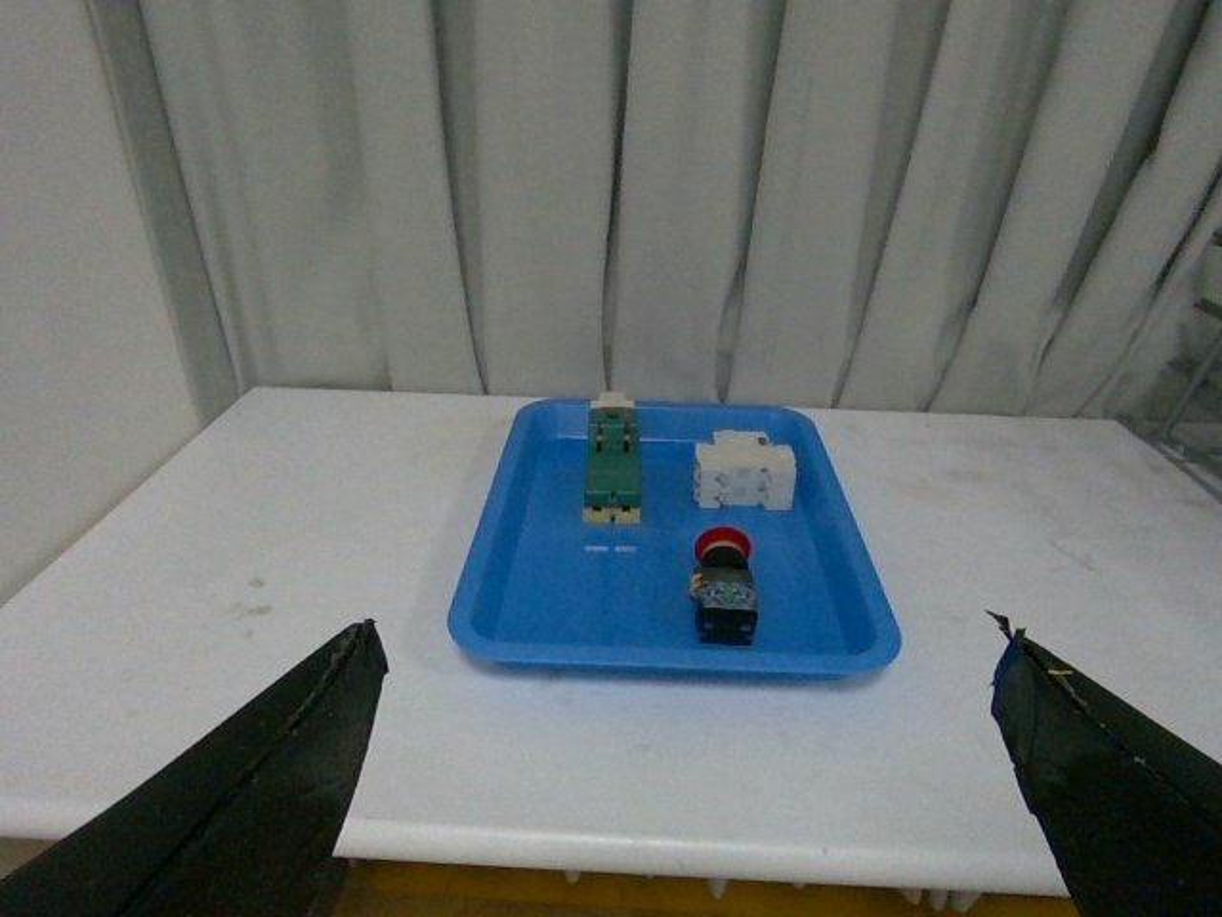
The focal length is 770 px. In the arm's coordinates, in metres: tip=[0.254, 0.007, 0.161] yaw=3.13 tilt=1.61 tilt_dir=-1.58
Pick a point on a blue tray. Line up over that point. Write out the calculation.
Blue tray: at (562, 591)
Spot straight below the gripper: below the picture
Gap right in the picture ~ -0.036 m
Gap up in the picture ~ 0.329 m
Picture right, in the arm's axes = (cos(yaw), sin(yaw)) = (cos(3.13), sin(3.13)) = (-1.000, 0.012)
Picture up, in the arm's axes = (-sin(yaw), cos(yaw)) = (-0.012, -1.000)
Move = gap right * picture right + gap up * picture up = -0.036 * (-1.000, 0.012) + 0.329 * (-0.012, -1.000) = (0.032, -0.329) m
Target = tip + move = (0.254, 0.007) + (0.032, -0.329) = (0.286, -0.322) m
Length of the move = sqrt(0.032**2 + (-0.329)**2) = 0.331 m
Already lined up (within 0.02 m)? 0.331 >= 0.02, so no
